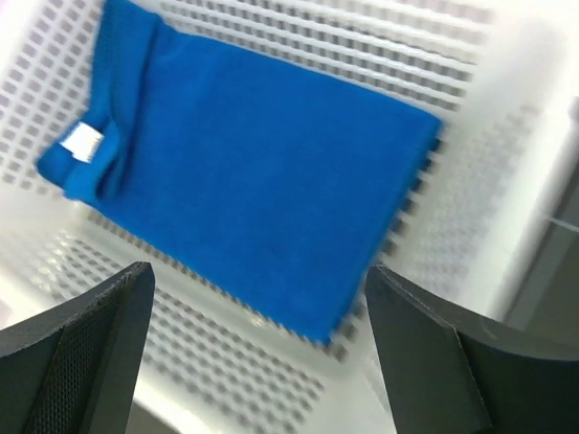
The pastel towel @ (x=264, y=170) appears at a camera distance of 29.8 centimetres.
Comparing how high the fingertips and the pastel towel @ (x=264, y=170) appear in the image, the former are lower.
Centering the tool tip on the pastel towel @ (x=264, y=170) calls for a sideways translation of 0.1 centimetres right.
